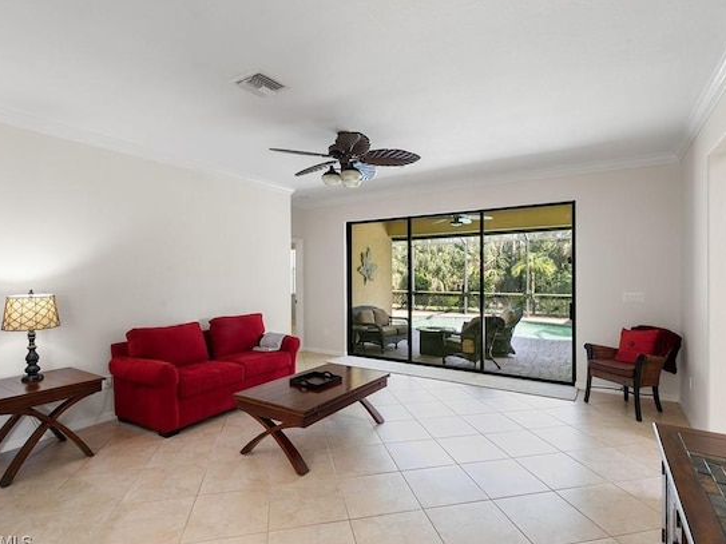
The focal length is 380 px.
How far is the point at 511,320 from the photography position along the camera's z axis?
5.43 m

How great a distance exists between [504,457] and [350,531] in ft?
4.69

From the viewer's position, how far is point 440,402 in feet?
13.9

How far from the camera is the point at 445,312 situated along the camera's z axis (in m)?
5.97

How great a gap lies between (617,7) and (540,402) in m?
3.65

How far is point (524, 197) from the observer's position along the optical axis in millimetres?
5093

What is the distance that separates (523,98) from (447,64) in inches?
32.6

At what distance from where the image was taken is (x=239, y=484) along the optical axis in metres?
2.63

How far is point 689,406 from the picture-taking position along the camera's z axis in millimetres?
3682

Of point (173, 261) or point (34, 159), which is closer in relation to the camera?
point (34, 159)

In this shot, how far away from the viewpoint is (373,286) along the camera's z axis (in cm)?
663

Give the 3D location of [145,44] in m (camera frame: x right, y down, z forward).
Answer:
(-1.25, -1.31, 2.23)

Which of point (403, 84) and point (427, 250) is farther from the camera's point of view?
point (427, 250)

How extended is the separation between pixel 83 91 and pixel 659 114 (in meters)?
4.53

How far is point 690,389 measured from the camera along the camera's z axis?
366cm

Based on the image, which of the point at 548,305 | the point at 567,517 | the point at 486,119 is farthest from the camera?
the point at 548,305

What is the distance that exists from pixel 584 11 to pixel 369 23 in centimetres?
108

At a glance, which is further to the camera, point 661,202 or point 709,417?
point 661,202

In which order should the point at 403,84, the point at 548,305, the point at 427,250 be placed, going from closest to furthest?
the point at 403,84
the point at 548,305
the point at 427,250

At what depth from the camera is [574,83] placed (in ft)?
8.74

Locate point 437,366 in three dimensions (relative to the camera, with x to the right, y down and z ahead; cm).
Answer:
(115, 145, 586)

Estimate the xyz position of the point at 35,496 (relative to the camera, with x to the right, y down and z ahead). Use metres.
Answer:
(-2.12, 1.45, 2.51)

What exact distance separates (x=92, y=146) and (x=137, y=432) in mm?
2717
